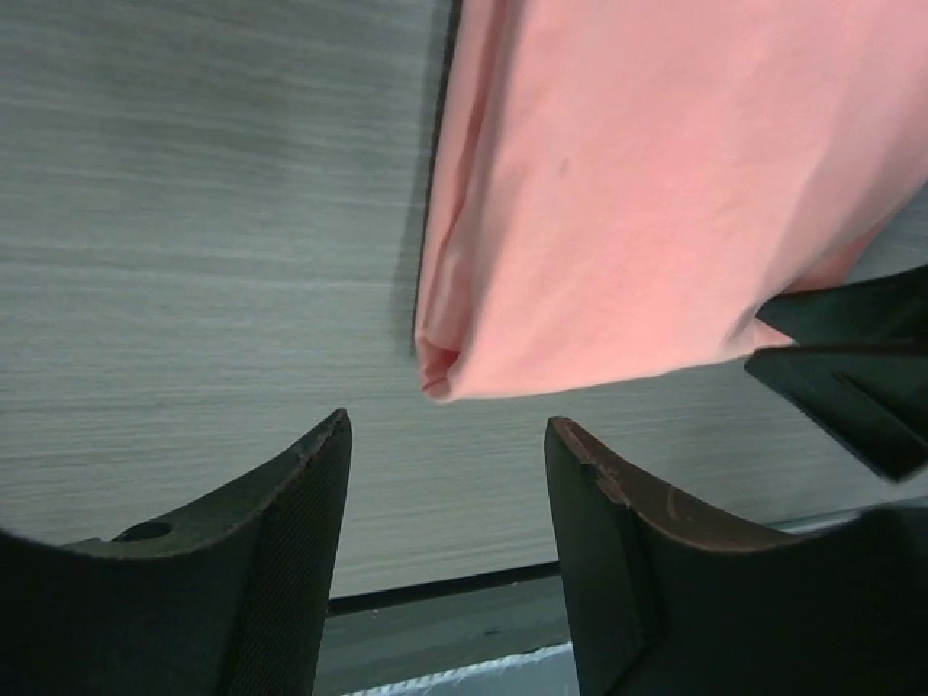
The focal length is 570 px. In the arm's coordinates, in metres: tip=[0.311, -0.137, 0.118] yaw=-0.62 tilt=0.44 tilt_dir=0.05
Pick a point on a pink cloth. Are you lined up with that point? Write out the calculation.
Pink cloth: pixel (669, 163)
Where the gripper would land: (363, 257)
Error right in the image: about 0.111 m
Error up in the image: about 0.037 m
Image right, in the arm's axes = (cos(yaw), sin(yaw)) = (cos(-0.62), sin(-0.62)) = (0.814, -0.581)
Image up, in the arm's axes = (-sin(yaw), cos(yaw)) = (0.581, 0.814)
Move = error right * image right + error up * image up = 0.111 * (0.814, -0.581) + 0.037 * (0.581, 0.814) = (0.112, -0.034) m
Target = tip + move = (0.311, -0.137) + (0.112, -0.034) = (0.423, -0.171) m
Length of the move = sqrt(0.112^2 + (-0.034)^2) = 0.117 m
Lined up (within 0.02 m)? 0.117 >= 0.02, so no
